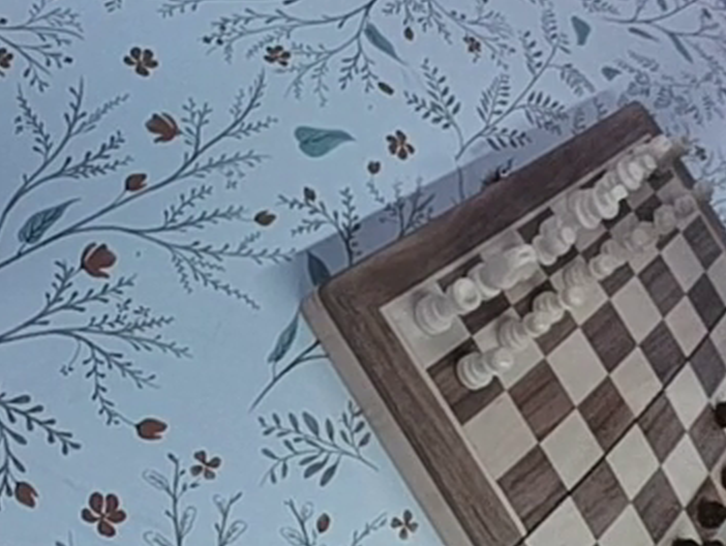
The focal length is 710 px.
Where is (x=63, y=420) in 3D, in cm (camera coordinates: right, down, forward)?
(-11.6, 5.9, 25.4)

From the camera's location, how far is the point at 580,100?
45.7 cm

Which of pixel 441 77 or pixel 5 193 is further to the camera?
pixel 441 77

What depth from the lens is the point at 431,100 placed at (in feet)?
1.299

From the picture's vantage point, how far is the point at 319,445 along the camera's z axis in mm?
297

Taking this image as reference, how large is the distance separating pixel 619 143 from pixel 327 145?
19.2 cm

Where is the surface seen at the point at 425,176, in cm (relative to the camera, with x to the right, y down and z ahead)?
(3.3, -5.1, 37.2)

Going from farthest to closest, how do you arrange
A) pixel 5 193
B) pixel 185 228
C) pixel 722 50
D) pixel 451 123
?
pixel 722 50 → pixel 451 123 → pixel 185 228 → pixel 5 193

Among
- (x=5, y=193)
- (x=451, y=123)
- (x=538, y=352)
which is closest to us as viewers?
(x=5, y=193)

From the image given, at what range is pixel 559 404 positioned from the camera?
32.6 cm

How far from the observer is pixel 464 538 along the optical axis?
28.8 cm

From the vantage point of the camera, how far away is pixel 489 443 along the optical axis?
0.302 meters

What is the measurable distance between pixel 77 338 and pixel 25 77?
129mm

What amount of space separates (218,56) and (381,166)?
0.102 metres

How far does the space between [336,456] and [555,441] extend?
103 millimetres

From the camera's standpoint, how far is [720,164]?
0.512 meters

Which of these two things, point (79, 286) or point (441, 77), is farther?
point (441, 77)

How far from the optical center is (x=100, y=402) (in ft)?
0.864

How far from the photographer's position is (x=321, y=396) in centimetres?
30.5

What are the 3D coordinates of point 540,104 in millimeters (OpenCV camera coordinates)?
(116, -107, 437)

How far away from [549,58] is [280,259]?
0.258 m

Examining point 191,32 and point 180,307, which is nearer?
point 180,307

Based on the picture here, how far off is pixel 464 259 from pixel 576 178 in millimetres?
103
